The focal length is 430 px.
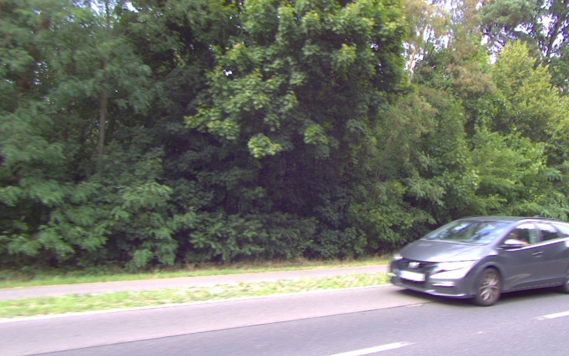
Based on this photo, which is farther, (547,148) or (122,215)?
(547,148)

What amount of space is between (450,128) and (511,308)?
494 inches

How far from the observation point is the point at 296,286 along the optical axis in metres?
8.10

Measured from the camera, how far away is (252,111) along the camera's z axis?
13286 mm

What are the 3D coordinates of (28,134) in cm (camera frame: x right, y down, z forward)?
(-635, -102, 1069)

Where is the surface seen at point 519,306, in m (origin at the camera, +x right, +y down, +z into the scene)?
(3.74, 1.96, 6.74)

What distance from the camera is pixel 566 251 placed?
26.8ft

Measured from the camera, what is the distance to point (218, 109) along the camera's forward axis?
12.9 m

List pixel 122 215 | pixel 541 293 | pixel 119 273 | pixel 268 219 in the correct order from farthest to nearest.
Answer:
pixel 268 219 > pixel 122 215 > pixel 119 273 > pixel 541 293

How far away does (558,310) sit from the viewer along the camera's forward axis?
6.44 meters

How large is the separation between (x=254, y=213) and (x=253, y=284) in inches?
269

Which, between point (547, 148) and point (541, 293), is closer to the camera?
point (541, 293)

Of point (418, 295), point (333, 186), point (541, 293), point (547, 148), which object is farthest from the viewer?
point (547, 148)

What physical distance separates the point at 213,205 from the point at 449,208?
1273 centimetres

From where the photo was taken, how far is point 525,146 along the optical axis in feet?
70.2

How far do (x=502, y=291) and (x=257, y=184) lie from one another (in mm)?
9445

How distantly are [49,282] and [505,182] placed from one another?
18.1 metres

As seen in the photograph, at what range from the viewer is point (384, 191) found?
17.1 meters

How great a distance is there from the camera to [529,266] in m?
7.68

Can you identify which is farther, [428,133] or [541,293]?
[428,133]

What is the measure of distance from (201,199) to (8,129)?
5922 millimetres

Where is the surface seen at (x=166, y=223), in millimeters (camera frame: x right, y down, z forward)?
(-4054, 1507, 14648)

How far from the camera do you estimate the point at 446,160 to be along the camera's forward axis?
18.5 meters
